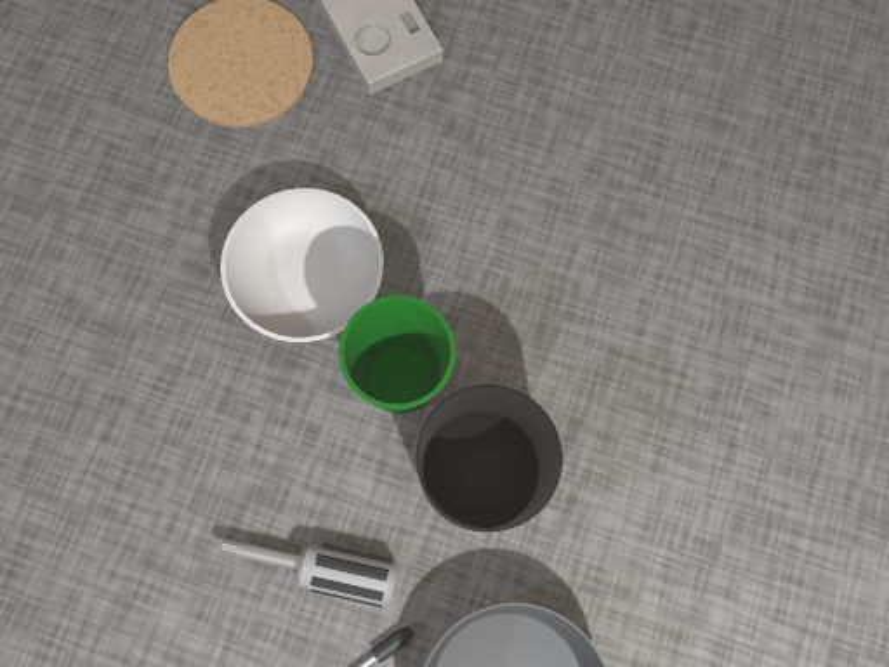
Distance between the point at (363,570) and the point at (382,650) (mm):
50
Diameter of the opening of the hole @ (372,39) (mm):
25
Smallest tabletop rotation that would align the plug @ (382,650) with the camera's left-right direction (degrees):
35
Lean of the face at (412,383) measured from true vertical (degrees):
90
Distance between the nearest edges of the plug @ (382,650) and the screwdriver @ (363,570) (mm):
17
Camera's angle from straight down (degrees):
14
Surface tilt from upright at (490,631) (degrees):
90
